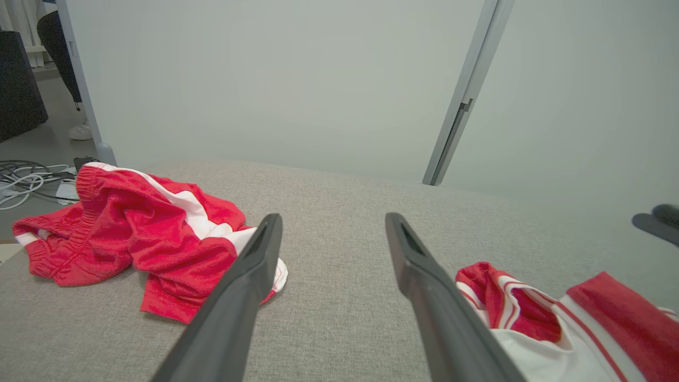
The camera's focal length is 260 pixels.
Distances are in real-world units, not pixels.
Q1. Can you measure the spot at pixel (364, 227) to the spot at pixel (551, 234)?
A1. 0.301 meters.

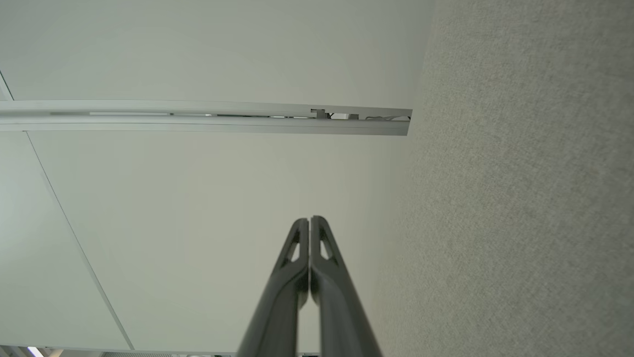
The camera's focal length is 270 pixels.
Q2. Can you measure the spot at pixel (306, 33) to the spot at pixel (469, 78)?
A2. 0.383 meters.

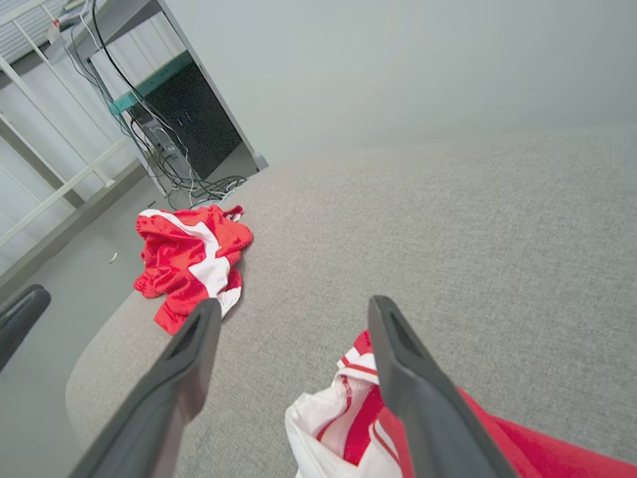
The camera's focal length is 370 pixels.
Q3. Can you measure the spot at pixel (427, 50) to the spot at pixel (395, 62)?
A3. 0.061 meters.

